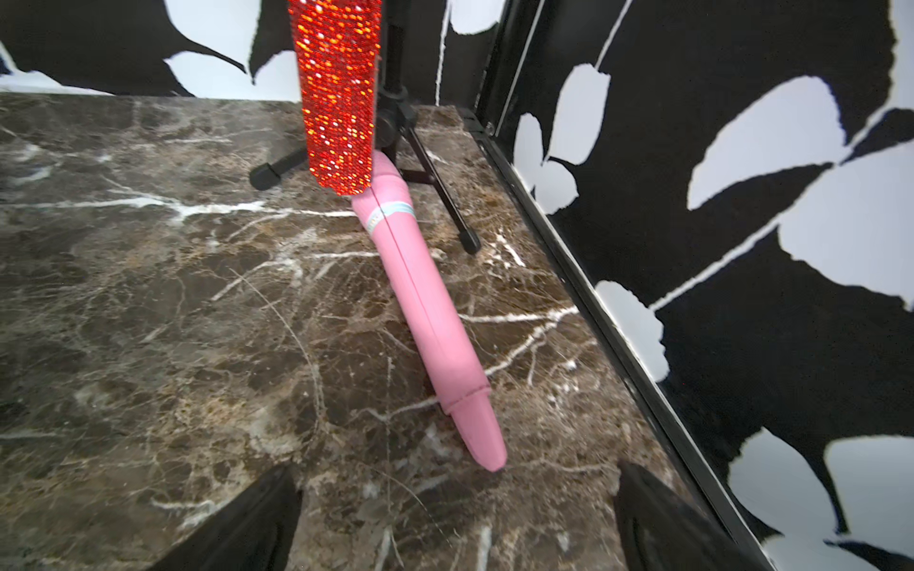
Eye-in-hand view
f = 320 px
Question: At what distance from the camera does the pink microphone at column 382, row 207 appear? No need to be exact.
Answer: 234 millimetres

Question: Where's the pink microphone relative to the claw, left or right?
Answer: left

Question: up/down in my cam frame to face the pink microphone
Answer: up

